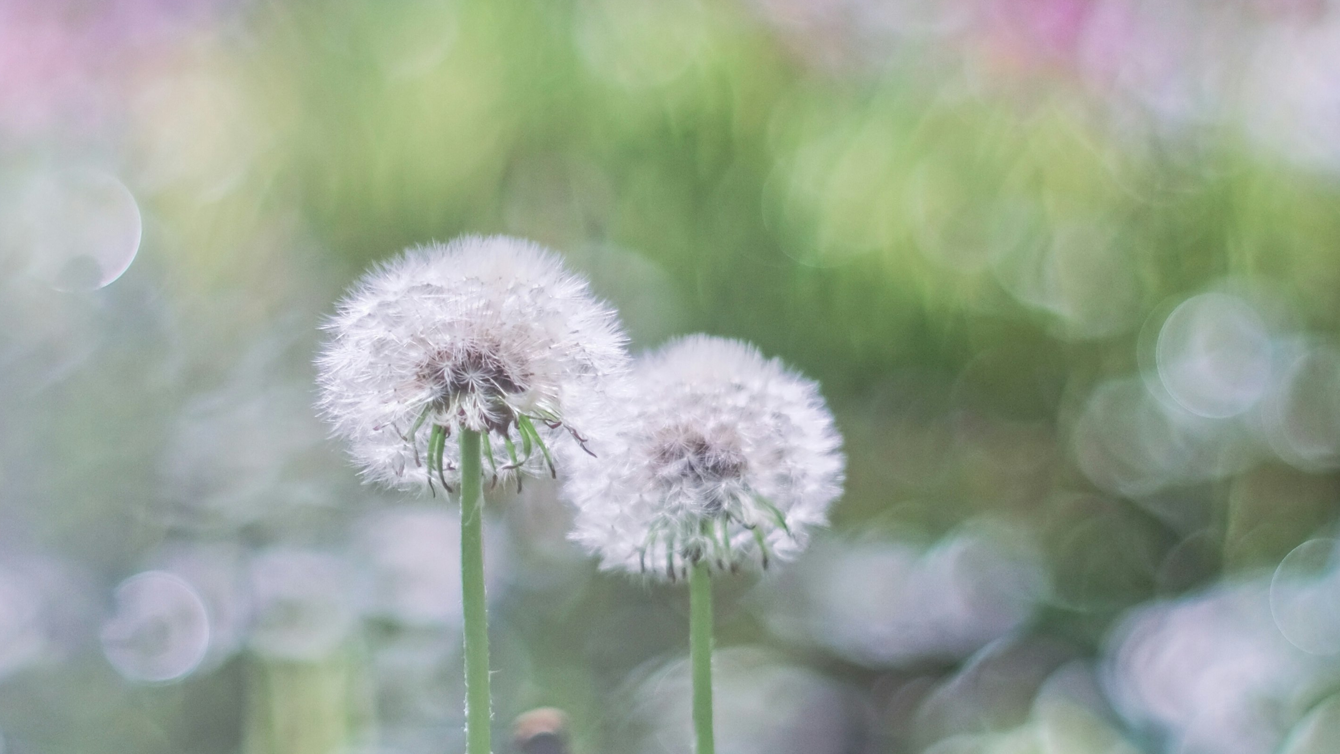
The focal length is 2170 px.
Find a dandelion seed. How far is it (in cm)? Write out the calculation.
Position in the image: (466, 360)
Opposite edges: (322, 404), (614, 317)
Apparent size = √((614 - 322)² + (404 - 317)²) = 305 px
True size ≈ 4.4 cm
Depth = focal length · true size / apparent size = 2170 · 4.4 / 305 = 31.3 cm
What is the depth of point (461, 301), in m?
0.313
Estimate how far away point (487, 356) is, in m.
0.310
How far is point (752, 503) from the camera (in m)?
0.322
